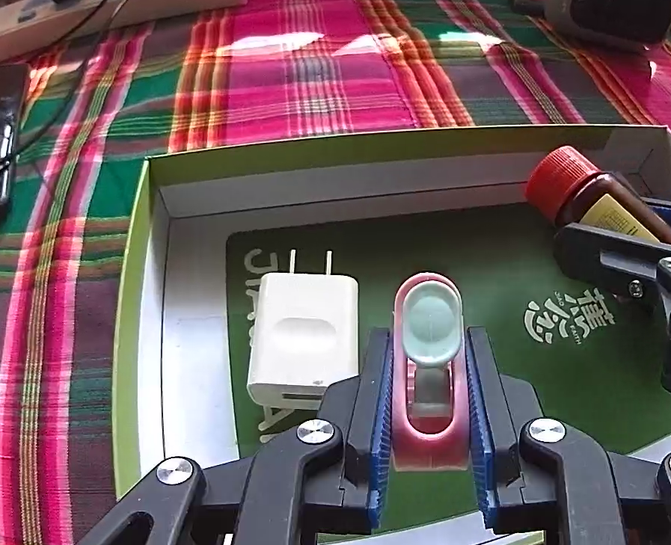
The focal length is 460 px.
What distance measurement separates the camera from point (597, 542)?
0.05 m

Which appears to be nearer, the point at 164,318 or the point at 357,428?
the point at 357,428

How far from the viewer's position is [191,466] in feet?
0.25

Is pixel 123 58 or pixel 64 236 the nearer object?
pixel 64 236

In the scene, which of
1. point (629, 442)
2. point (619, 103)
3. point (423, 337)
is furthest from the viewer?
point (619, 103)

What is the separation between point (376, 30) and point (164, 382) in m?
0.26

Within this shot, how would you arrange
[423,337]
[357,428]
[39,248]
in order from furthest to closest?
[39,248] > [423,337] > [357,428]

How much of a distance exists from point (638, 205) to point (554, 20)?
0.25 meters

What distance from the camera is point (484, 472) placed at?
0.07 meters

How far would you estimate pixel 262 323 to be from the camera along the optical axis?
14.0 centimetres

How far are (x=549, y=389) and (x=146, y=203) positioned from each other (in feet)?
0.52

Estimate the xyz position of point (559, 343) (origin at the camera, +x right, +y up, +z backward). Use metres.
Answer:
(0.082, -0.028, -0.156)

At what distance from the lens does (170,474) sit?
2.87 inches

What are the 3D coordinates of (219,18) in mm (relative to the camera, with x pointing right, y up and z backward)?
(-93, 181, -295)

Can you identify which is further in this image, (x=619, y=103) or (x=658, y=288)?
(x=619, y=103)

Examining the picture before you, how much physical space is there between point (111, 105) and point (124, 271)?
0.16 m

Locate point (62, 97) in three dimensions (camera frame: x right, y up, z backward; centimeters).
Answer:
(-18.3, 10.4, -24.6)

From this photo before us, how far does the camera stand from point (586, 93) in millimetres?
252

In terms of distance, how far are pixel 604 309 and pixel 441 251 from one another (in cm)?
7.2

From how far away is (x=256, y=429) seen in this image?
14.1 centimetres

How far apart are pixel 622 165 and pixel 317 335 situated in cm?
17.4

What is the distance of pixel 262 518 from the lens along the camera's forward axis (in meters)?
0.06

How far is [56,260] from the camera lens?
177 mm
